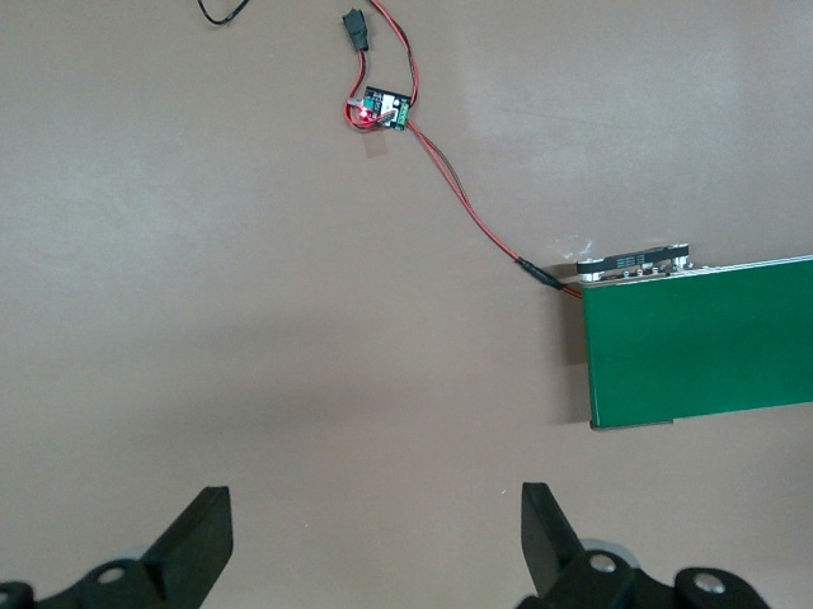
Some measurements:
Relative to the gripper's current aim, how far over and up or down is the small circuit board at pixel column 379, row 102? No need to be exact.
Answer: left by 2 centimeters, then up by 25 centimeters
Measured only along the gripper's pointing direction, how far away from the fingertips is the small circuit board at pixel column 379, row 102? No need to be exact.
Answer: about 37 centimeters
